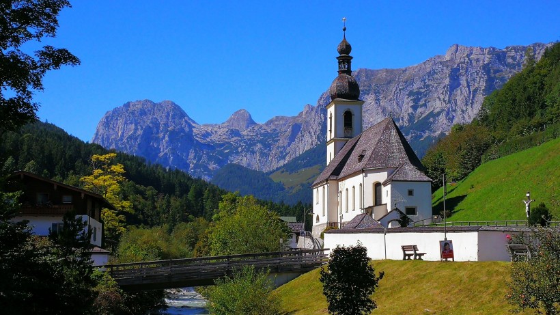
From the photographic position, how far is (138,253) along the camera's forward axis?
62469mm

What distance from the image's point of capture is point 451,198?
247 feet

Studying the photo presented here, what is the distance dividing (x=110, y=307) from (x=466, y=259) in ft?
67.4

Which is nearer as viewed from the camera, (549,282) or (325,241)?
(549,282)

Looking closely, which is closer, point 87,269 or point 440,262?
point 87,269

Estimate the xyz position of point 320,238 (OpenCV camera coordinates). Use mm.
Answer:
(4407, 8814, 72188)

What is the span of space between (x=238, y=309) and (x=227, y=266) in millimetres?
7720

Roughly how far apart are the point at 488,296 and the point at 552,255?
6800 mm

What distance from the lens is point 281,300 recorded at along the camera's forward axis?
4081 centimetres

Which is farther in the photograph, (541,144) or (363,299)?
(541,144)

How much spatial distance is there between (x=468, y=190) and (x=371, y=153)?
16920 mm

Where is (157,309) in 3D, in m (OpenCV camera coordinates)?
(-11.32, 14.00, 61.47)

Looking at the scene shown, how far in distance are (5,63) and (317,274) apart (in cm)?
3164

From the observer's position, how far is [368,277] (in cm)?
2472

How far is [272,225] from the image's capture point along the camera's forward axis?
71.6 m

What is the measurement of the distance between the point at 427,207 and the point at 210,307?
2167 cm

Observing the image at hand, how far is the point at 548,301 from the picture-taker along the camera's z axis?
66.6ft

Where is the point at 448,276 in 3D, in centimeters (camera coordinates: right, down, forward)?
(784, 553, 3100)

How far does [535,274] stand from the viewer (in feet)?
68.5

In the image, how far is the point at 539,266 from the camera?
20.6 metres

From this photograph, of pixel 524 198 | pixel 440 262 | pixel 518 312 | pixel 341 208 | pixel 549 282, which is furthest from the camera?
pixel 341 208

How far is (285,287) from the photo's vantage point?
4656 cm

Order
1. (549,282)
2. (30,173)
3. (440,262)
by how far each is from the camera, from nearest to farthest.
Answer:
1. (549,282)
2. (440,262)
3. (30,173)
